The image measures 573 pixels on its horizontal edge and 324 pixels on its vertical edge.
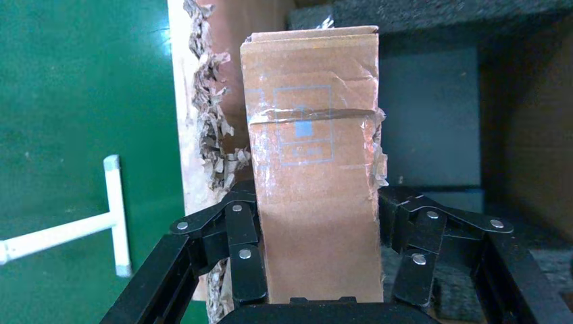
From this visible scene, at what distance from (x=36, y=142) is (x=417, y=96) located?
0.594m

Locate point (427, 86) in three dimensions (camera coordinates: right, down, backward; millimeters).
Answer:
(179, -102, -374)

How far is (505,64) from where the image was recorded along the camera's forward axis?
350 mm

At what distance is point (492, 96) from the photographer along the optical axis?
1.220ft

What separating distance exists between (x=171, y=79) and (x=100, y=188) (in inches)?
8.37

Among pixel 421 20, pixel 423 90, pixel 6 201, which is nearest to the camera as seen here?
pixel 421 20

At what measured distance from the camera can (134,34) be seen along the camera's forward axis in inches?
15.99

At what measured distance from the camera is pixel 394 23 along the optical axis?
0.942 ft

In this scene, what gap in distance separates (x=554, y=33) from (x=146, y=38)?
0.473 m

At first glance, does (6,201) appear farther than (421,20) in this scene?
Yes

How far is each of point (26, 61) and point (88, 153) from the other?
0.177 m

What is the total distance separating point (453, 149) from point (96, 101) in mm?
511

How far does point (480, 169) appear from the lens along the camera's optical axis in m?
0.373

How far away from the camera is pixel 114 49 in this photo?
0.419 metres

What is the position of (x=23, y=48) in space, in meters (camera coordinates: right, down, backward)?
(-0.413, -0.183, -0.457)

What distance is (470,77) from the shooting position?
36.2cm

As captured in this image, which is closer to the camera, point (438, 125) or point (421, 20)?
point (421, 20)

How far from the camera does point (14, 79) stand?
47.1 cm

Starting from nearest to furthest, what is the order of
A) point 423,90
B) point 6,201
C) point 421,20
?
point 421,20, point 423,90, point 6,201

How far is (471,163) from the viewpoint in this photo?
37.4cm

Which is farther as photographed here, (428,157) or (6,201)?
(6,201)

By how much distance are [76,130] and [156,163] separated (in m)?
0.151

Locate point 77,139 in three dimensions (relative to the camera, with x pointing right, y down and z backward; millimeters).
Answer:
(-331, -41, -459)
